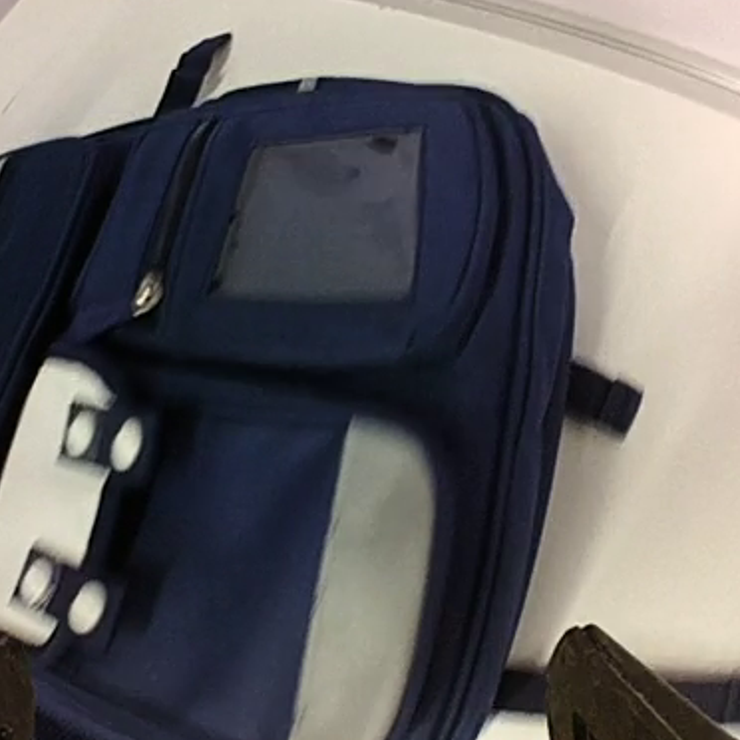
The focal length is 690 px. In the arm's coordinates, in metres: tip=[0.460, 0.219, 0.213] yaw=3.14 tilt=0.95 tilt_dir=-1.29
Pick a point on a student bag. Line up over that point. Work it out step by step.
Student bag: at (253, 446)
Spot straight below the gripper: (444, 640)
Offset right in the image ≈ -0.059 m
Offset up in the image ≈ 0.066 m
Image right, in the arm's axes = (cos(yaw), sin(yaw)) = (cos(3.14), sin(3.14)) = (-1.000, 0.002)
Image up, in the arm's axes = (-sin(yaw), cos(yaw)) = (-0.002, -1.000)
Move = offset right · image right + offset up · image up = -0.059 · (-1.000, 0.002) + 0.066 · (-0.002, -1.000) = (0.059, -0.066) m
Goal = tip + move = (0.460, 0.219) + (0.059, -0.066) = (0.519, 0.153) m
Length of the move = √(0.059² + (-0.066)²) = 0.089 m
Lined up before moving (within 0.02 m)? 0.089 ≥ 0.02, so no
